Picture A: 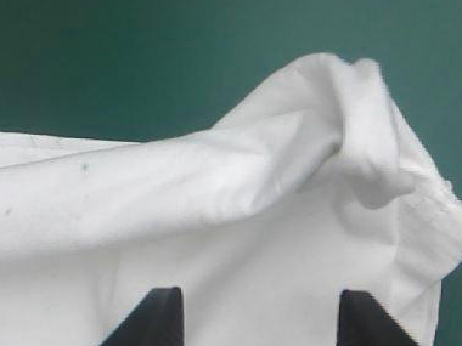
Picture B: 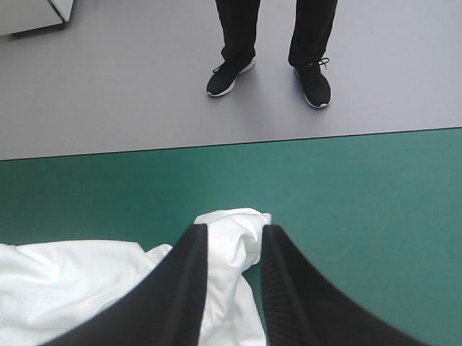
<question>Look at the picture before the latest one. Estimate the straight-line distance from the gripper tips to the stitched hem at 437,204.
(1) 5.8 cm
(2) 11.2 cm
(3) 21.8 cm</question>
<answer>2</answer>
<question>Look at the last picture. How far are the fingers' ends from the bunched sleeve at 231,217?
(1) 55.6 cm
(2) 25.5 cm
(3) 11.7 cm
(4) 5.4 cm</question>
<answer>2</answer>
